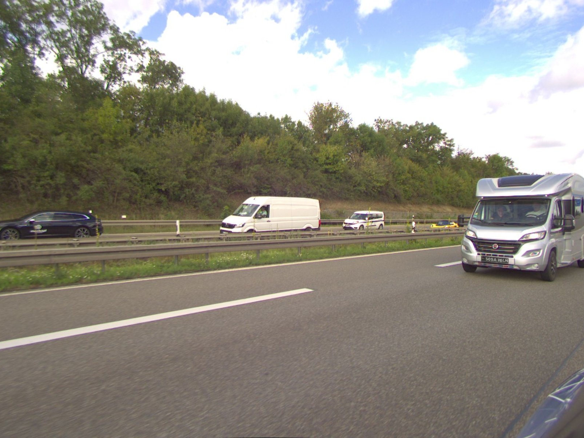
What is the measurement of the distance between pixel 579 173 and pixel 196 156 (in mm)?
28049

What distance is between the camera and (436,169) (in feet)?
230

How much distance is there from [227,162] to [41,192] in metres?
15.6

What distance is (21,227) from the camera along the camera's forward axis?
599 inches

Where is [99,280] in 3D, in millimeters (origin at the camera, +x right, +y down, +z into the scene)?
(-4326, 1339, 7908)

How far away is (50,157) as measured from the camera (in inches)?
861

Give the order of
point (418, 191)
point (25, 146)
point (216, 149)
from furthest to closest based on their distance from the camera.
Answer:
point (418, 191)
point (216, 149)
point (25, 146)

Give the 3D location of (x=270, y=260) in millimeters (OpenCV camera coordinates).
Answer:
(-711, 1299, 11864)

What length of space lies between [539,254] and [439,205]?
192 ft

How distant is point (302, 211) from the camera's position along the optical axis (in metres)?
22.0

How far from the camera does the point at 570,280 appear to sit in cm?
908

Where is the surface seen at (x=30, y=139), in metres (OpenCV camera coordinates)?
(-17.19, -5.01, 22.73)

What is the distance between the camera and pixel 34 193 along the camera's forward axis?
2152 centimetres

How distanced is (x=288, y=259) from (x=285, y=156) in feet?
93.0

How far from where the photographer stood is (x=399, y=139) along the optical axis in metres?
67.8

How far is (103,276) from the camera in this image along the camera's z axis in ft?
27.4

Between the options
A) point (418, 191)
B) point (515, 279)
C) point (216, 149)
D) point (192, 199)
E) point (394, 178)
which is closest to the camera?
point (515, 279)

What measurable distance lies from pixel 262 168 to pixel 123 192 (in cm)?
1456

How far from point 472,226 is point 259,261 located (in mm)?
6234

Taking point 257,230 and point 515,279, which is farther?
point 257,230

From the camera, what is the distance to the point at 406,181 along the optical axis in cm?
5835

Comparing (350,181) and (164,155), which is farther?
(350,181)

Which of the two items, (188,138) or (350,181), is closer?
(188,138)
